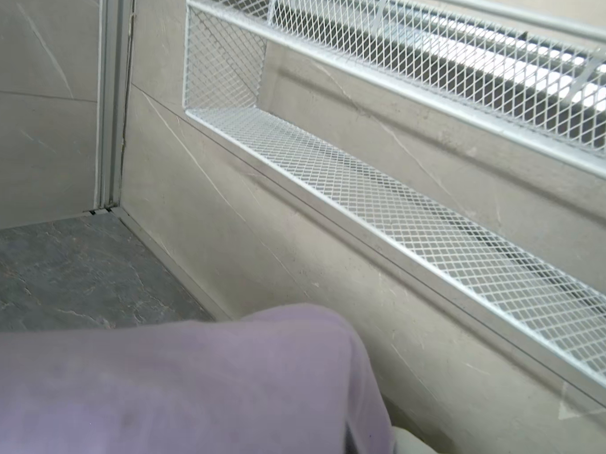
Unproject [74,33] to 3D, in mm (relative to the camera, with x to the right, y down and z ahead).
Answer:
(-369, -293, 485)

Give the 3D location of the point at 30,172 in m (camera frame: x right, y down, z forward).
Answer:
(-0.478, -0.090, 0.531)

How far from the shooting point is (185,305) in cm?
46.2

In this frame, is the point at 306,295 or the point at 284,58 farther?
the point at 306,295

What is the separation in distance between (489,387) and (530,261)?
0.125m

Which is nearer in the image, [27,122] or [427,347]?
[427,347]

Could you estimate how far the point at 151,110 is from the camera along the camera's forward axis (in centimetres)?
52.6

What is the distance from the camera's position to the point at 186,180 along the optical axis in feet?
1.644

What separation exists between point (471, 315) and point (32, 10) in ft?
2.247

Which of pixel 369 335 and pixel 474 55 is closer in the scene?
pixel 474 55

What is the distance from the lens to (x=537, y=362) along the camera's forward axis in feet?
0.827

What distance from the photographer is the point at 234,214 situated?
1.463 feet

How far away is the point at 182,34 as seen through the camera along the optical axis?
44.3 centimetres

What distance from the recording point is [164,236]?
1.872 ft

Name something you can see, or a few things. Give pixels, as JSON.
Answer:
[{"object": "white mesh basket", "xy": [451, 98]}]

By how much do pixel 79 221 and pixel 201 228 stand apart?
0.236 metres

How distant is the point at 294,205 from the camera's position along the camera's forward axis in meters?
0.381

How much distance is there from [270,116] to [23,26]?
40.9 cm
